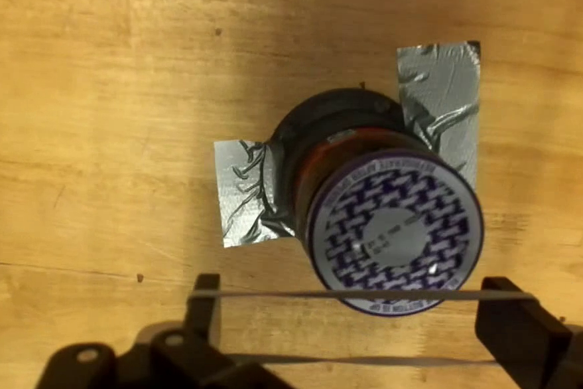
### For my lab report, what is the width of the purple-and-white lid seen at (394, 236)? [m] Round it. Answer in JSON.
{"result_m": 0.06}

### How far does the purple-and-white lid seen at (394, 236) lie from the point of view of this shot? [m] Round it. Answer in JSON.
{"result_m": 0.18}

